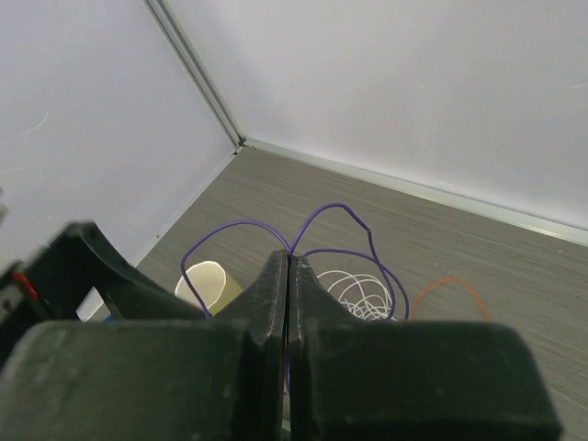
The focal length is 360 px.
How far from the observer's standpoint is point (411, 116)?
53.5 cm

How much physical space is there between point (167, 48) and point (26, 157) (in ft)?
1.09

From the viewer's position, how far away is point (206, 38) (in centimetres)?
68.9

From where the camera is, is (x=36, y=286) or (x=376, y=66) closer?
(x=36, y=286)

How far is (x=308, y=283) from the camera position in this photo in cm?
10.7

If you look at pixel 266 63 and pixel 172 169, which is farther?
pixel 172 169

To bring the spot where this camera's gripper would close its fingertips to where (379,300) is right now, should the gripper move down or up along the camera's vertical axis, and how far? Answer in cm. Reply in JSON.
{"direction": "down", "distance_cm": 10.1}

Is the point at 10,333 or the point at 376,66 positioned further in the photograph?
the point at 376,66

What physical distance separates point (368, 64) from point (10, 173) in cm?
60.4

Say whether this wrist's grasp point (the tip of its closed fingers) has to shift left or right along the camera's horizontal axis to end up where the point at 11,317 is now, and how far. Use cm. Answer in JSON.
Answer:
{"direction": "left", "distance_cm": 16.7}

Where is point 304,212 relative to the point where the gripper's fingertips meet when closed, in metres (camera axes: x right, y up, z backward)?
(0.020, 0.032, -0.531)

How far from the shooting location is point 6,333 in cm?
21.2

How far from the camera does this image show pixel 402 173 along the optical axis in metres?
0.65

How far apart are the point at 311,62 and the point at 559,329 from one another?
1.651ft

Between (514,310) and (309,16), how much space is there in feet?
1.59

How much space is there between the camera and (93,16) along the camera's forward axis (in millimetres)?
610

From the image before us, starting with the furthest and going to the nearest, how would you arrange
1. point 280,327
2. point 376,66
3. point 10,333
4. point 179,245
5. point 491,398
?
1. point 179,245
2. point 376,66
3. point 10,333
4. point 280,327
5. point 491,398

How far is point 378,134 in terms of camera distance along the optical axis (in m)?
0.61

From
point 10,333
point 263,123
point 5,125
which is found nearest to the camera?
point 10,333

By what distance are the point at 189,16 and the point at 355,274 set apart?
558 mm

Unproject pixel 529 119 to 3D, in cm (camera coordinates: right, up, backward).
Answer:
(28.1, 12.0, -42.8)

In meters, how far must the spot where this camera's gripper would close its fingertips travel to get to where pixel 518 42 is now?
0.38

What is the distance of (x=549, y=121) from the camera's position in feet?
1.36

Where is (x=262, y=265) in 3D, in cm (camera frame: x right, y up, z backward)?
(-5.9, -8.0, -64.1)

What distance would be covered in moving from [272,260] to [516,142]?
0.46 metres

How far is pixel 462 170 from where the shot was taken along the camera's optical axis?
559 mm

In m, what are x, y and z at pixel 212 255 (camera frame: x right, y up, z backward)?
(-0.160, -0.069, -0.696)
